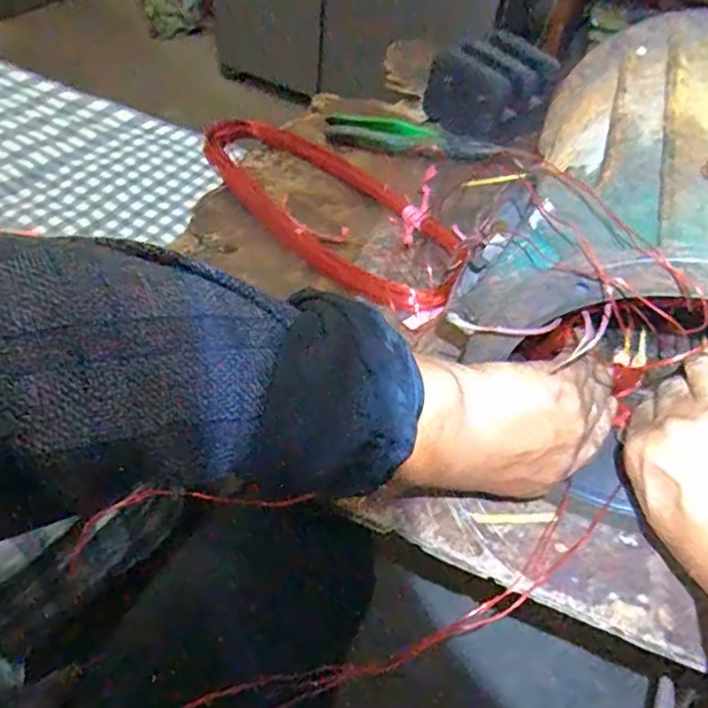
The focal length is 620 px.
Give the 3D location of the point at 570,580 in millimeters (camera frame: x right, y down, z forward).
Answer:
(138, 144, 393)

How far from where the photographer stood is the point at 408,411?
27.5 cm

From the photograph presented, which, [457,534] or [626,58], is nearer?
[457,534]

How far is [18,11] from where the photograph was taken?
2.260m

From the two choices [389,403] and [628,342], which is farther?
[628,342]

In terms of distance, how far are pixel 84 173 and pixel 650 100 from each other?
2.758ft

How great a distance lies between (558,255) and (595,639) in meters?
0.853

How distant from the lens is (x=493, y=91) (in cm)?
69.9

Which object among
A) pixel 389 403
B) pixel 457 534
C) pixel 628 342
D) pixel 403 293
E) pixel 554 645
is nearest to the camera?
pixel 389 403

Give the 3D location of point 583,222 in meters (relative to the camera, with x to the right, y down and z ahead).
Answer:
(0.118, -0.067, 0.316)

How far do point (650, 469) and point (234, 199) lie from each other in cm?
45.2

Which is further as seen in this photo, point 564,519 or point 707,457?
point 564,519

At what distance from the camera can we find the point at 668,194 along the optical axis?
320 mm

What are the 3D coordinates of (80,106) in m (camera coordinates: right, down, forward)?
(-0.485, -0.439, 1.096)

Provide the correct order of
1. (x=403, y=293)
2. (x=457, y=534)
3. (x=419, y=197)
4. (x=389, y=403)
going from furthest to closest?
(x=419, y=197) → (x=403, y=293) → (x=457, y=534) → (x=389, y=403)

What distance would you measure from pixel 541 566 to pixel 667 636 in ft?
0.267

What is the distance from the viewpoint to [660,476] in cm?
33.9

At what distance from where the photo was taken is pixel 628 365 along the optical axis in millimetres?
449

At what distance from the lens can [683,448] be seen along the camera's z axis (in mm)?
338

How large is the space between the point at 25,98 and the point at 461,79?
84.7 cm

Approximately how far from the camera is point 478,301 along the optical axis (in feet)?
1.153

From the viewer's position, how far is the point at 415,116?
0.784 m

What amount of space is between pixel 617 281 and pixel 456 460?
116mm
